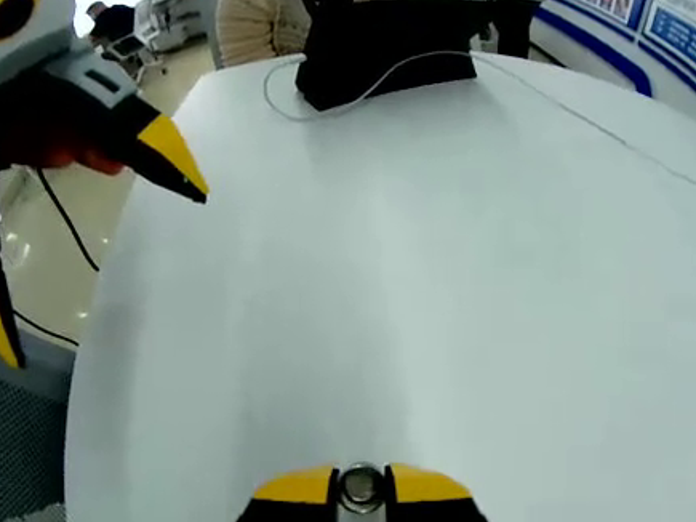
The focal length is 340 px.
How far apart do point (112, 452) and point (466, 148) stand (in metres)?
0.36

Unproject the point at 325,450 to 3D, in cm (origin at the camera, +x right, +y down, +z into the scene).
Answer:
(-1.2, 9.3, 14.8)

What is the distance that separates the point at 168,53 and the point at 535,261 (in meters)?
4.74

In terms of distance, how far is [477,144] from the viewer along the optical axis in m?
0.29

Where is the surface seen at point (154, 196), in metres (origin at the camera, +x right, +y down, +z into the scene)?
(-0.182, -0.067, 0.277)

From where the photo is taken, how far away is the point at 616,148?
30.1 cm

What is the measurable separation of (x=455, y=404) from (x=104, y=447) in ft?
0.71

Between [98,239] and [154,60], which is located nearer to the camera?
[98,239]

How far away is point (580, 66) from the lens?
79.06 inches

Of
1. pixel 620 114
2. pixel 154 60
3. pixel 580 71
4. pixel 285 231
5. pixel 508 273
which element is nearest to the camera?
pixel 508 273

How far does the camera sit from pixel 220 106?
37.2cm

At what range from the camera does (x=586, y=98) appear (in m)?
0.38

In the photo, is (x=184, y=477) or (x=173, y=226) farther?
(x=173, y=226)

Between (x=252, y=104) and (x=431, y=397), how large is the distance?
36.4 cm

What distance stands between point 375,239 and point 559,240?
0.457 ft

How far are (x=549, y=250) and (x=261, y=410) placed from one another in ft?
0.71

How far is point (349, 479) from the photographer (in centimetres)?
9.5

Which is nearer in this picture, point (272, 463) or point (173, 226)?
point (272, 463)

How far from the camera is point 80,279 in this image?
1270 millimetres

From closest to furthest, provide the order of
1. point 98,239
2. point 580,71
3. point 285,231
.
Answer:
1. point 285,231
2. point 98,239
3. point 580,71

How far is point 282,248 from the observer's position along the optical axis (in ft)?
0.74

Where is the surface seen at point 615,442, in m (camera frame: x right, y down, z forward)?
(0.158, 0.101, 0.130)

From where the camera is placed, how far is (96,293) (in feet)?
0.71
